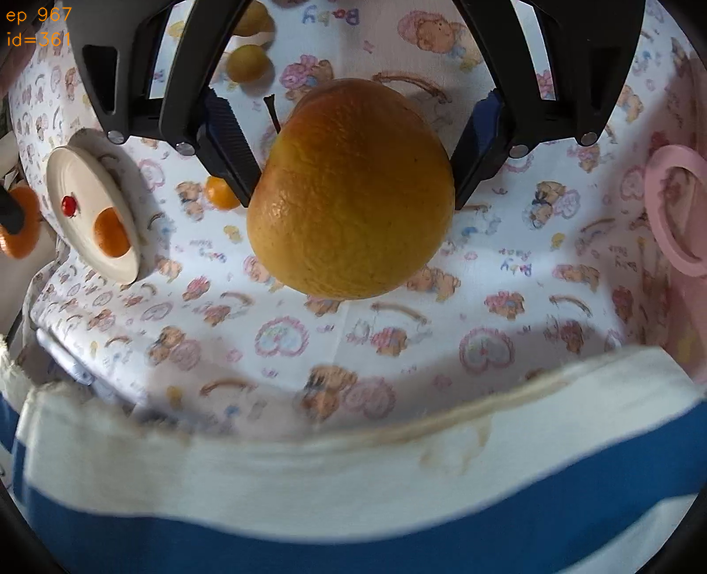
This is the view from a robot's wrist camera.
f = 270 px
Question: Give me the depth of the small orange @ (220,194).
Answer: Somewhere near 15.2 cm.

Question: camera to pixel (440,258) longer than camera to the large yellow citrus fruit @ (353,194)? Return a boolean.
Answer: true

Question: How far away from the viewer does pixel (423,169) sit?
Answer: Somewhere near 8.1 cm.

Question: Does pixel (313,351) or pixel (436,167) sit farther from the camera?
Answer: pixel (313,351)

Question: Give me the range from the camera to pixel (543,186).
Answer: Around 13.6 cm.

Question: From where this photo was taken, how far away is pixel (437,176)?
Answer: 8.5 cm or so.

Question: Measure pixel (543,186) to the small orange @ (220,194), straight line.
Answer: Just about 20.9 cm.

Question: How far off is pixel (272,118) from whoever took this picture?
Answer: 13.5 cm from the camera.

